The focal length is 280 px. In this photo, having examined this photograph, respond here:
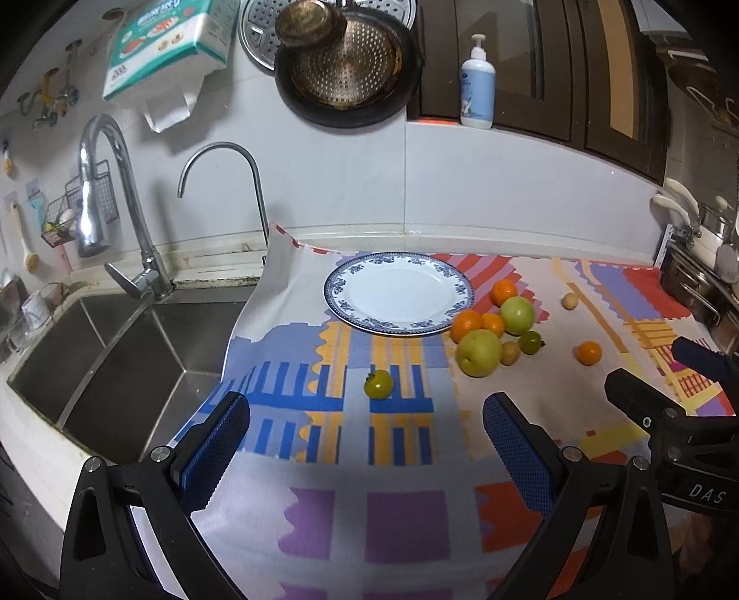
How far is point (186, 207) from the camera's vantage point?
468mm

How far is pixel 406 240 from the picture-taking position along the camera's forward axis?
1.622ft

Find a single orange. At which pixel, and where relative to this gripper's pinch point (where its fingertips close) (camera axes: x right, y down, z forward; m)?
(588, 352), offset (0.276, 0.013, 0.141)

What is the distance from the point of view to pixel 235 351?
362mm

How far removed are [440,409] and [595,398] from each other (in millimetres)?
195

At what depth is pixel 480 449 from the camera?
0.217 metres

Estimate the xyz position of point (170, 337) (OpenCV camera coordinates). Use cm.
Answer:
(-33.3, 4.1, 40.0)

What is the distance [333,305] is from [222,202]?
1.049 ft

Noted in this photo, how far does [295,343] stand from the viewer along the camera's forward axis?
0.338m

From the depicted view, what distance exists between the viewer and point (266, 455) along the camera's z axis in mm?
218

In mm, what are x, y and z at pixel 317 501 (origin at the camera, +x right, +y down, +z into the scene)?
(-39, 148, 186)

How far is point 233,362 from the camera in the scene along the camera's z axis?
1.150 ft

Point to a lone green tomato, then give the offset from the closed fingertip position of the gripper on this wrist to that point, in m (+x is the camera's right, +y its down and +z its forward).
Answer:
(378,384), offset (0.012, 0.032, 0.130)

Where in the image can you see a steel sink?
(116, 365)

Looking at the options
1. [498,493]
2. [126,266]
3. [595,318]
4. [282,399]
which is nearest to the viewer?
[498,493]

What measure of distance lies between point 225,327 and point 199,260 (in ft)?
0.745

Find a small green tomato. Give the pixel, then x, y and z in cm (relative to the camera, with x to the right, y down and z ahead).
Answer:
[529, 342], at (19.3, 3.4, 29.7)

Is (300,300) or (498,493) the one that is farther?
(300,300)

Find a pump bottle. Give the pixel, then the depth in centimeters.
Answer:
[477,86], 32.8 centimeters

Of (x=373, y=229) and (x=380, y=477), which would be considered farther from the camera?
(x=373, y=229)

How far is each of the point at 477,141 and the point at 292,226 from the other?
366 millimetres

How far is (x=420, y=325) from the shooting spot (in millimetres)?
341
